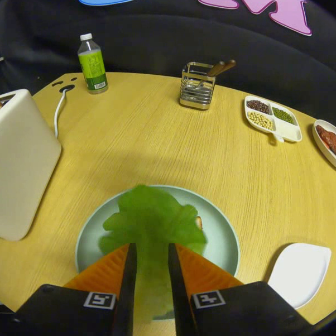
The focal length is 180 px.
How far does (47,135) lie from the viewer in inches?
9.87

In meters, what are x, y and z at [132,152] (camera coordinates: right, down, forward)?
(-0.065, -0.033, 0.331)

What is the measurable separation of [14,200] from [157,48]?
0.604 m

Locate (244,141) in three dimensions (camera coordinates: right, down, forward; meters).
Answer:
(0.159, -0.064, 0.354)

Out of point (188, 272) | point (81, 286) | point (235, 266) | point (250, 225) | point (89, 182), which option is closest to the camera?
point (81, 286)

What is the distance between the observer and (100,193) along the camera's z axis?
27.7 centimetres

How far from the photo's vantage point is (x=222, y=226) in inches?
8.82

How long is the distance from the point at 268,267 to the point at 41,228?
1.201 feet

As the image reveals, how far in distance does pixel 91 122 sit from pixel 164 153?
0.653 ft

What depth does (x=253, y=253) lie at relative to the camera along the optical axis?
0.720 ft

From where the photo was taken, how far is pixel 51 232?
229 mm

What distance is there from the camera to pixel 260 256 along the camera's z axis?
0.707 feet

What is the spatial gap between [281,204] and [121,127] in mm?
357

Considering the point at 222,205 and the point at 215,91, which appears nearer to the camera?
the point at 222,205

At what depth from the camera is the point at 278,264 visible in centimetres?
19.7

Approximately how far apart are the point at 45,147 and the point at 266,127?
0.443 metres

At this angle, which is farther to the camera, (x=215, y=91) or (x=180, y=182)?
(x=215, y=91)

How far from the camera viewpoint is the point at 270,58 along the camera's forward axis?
1.295 feet

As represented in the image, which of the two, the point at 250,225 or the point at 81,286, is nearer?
the point at 81,286

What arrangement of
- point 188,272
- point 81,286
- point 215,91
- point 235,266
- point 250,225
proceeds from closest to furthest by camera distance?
point 81,286
point 188,272
point 235,266
point 250,225
point 215,91

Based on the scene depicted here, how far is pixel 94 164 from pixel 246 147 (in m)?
0.296

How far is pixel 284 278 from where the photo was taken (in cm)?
18.0

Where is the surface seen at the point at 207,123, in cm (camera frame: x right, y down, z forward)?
(8.7, -11.1, 38.5)
